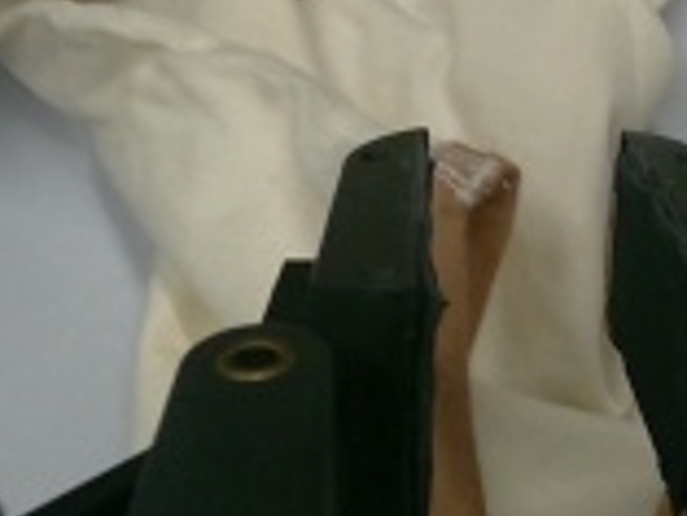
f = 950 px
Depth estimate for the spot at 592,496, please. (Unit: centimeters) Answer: Around 11.9 centimeters
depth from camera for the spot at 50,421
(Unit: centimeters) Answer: Around 18.7 centimeters
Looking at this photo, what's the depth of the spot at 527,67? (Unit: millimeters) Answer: Around 169 millimeters
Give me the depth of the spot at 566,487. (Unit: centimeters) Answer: Around 11.9 centimeters
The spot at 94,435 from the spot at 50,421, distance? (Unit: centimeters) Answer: Around 1.0 centimeters
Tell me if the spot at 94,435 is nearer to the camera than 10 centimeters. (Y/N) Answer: N
